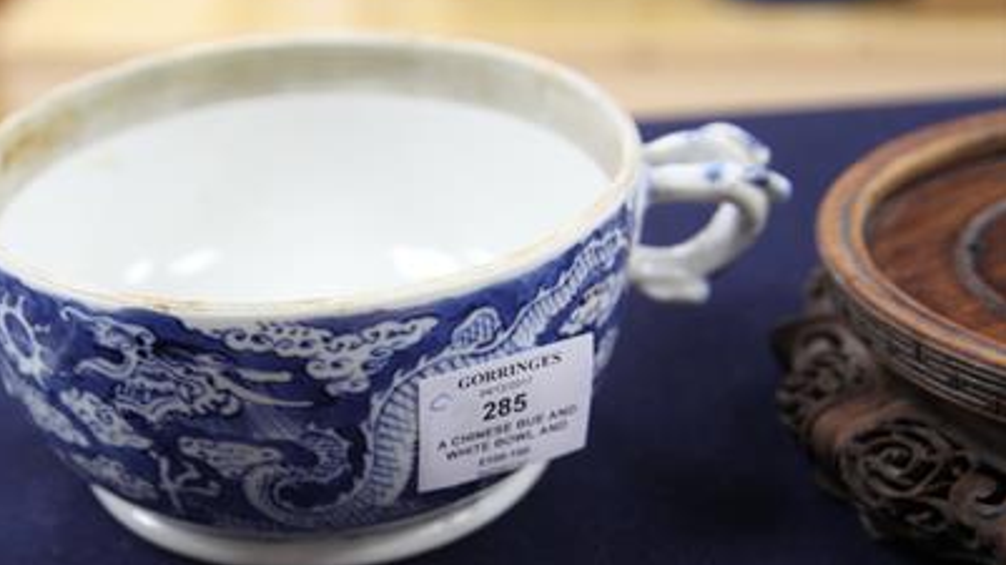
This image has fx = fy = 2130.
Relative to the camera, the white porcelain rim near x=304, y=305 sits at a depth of 52.5 cm.
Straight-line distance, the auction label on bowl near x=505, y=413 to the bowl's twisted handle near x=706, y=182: 9.1 cm.
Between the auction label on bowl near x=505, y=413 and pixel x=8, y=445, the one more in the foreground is the auction label on bowl near x=505, y=413.
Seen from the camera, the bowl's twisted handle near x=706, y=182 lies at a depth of 59.1 cm.
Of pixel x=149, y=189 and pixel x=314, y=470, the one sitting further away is pixel x=149, y=189.
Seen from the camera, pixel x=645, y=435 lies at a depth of 66.5 cm.
